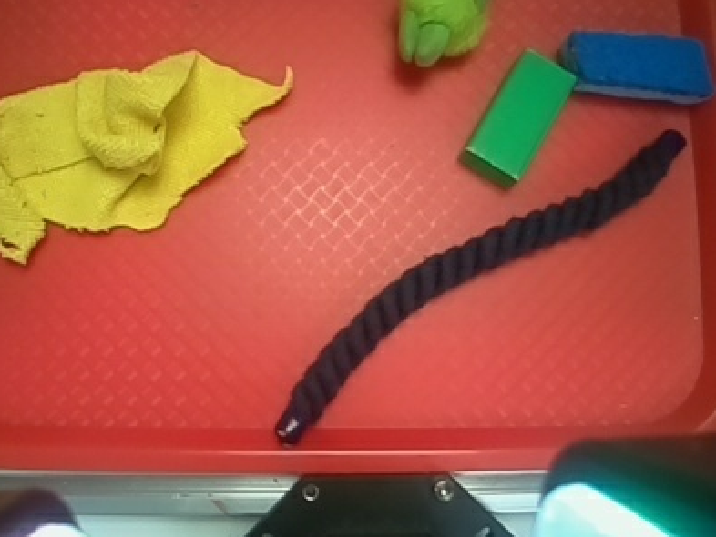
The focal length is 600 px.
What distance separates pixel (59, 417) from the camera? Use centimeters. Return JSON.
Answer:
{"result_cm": 26}
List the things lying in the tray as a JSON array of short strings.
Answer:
["yellow cloth", "green block", "blue block", "dark twisted rope", "fuzzy lime-green object"]
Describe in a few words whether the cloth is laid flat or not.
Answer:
Crumpled and partly bunched up
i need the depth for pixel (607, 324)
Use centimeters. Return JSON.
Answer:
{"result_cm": 29}
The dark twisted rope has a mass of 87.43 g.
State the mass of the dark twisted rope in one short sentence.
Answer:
The dark twisted rope has a mass of 87.43 g.
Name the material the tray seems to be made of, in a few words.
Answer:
Textured plastic
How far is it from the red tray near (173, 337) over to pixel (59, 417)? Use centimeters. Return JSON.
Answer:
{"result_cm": 6}
